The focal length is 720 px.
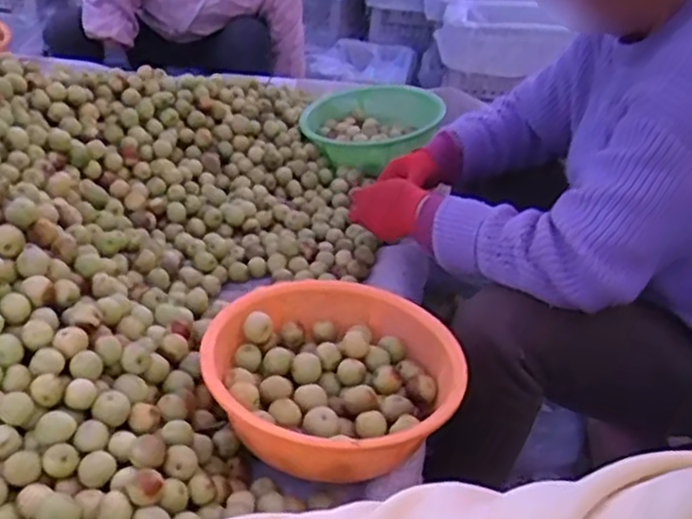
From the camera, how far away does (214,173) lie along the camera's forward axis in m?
1.256

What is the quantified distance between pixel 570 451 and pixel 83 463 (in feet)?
2.312

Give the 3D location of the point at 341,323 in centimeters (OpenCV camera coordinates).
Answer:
(-0.6, 8.1, 91.3)

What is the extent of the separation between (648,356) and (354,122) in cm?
81.5

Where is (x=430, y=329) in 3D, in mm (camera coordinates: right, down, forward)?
(95, 79, 813)

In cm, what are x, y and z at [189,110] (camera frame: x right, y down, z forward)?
(-28.4, -27.1, 130.6)

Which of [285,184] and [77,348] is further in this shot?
[285,184]

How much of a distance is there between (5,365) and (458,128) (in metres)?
0.772

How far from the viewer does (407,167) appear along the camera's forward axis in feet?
3.685

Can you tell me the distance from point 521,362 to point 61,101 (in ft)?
2.637

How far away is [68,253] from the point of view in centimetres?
83.9

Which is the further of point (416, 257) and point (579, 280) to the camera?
point (416, 257)

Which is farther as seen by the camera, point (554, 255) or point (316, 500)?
point (554, 255)

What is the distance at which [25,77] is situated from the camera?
1.105 m

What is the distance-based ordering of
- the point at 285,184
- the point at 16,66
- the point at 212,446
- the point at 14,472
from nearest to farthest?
the point at 14,472 < the point at 212,446 < the point at 16,66 < the point at 285,184

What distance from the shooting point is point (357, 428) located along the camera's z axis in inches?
28.44

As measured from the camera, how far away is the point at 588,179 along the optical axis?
2.725 ft

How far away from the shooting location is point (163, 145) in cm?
122.8

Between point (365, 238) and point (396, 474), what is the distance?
1.553 feet

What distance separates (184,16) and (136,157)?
112.8cm

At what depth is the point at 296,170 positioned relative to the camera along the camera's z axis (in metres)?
1.331

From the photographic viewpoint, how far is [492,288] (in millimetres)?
875

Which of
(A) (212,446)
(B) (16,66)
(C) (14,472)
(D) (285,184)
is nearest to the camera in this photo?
(C) (14,472)
